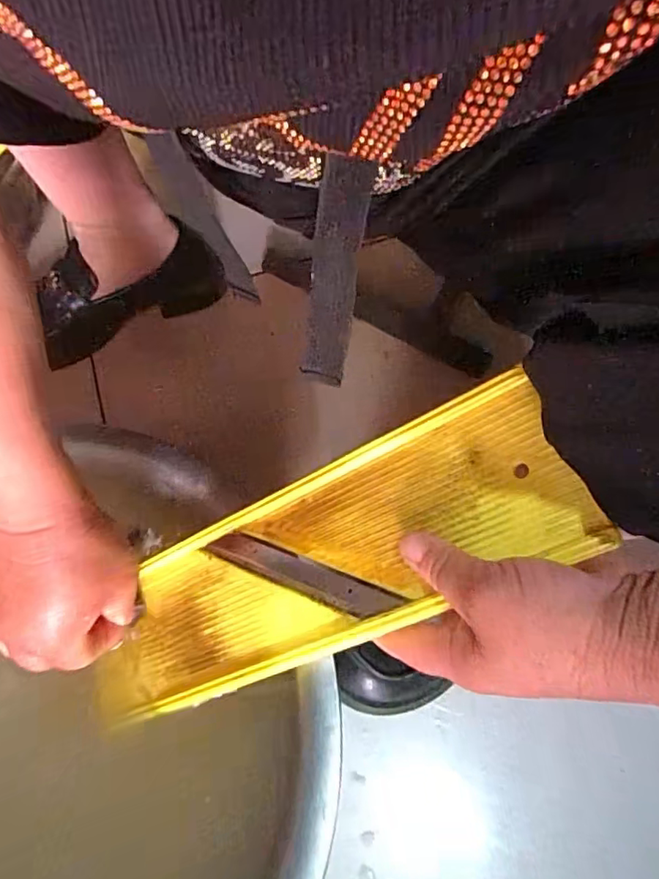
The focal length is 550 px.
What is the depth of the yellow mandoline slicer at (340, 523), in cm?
32.1
